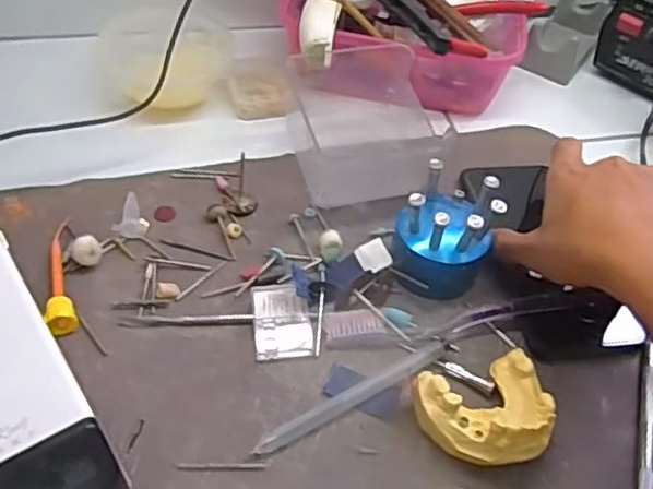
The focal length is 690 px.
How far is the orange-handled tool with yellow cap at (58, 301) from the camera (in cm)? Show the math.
Edges: (60, 223), (72, 333)
Physical span ≈ 6.6 cm
Apparent span = √((72 - 60)² + (333 - 223)²) = 111 px
Depth = focal length × physical span / apparent span = 690 × 6.6 / 111 = 41.0 cm
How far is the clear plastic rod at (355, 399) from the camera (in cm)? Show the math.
Edges: (251, 454), (445, 347)
Physical span ≈ 12.3 cm
Apparent span = √((445 - 251)² + (454 - 347)²) = 222 px
Depth = focal length × physical span / apparent span = 690 × 12.3 / 222 = 38.2 cm
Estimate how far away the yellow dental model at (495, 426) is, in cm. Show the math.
Edges: (413, 406), (556, 406)
Physical span ≈ 7.5 cm
Apparent span = 556 - 413 = 143 px
Depth = focal length × physical span / apparent span = 690 × 7.5 / 143 = 36.2 cm
